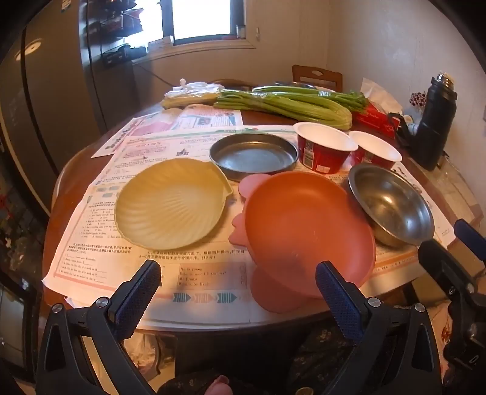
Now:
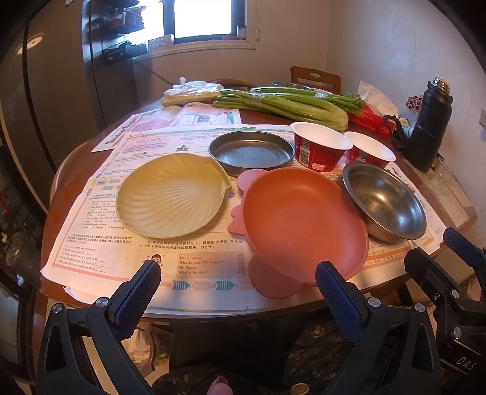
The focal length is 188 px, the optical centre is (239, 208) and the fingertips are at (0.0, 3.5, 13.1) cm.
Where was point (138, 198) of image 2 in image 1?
[137, 206]
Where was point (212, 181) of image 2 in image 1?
[212, 187]
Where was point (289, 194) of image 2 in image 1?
[293, 200]
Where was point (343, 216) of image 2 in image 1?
[349, 222]
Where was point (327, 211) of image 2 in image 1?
[333, 216]
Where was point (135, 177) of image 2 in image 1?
[134, 185]
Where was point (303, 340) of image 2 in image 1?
[308, 345]
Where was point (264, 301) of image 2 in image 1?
[267, 315]
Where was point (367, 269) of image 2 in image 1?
[375, 277]
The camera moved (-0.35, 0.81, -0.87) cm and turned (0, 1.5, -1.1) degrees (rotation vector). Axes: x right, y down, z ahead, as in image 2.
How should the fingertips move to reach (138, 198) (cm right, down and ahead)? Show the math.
Match in image 1: (137, 206)
Lens distortion: too large to triangulate
Depth by eye ≈ 21.8 cm
Right of the camera ≈ -13.1 cm
Down from the camera ≈ -1.3 cm
Offset = (right, down, depth) − fingertips = (-13.1, -1.3, 21.8) − (0.0, 3.5, 13.1) = (-13.1, -4.8, 8.7) cm
Between the fingers? no
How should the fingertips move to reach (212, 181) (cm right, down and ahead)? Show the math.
Match in image 1: (212, 187)
Lens distortion: small
With the camera's turn undone = (212, 187) rotated by (0, -1.5, 1.1) degrees = (207, 186)
Shift in x = 207 − 212 = -5 px, too small to triangulate
Depth by eye ≈ 23.8 cm
Right of the camera ≈ -3.6 cm
Down from the camera ≈ -3.4 cm
Offset = (right, down, depth) − fingertips = (-3.6, -3.4, 23.8) − (0.0, 3.5, 13.1) = (-3.6, -6.9, 10.7) cm
Between the fingers? no
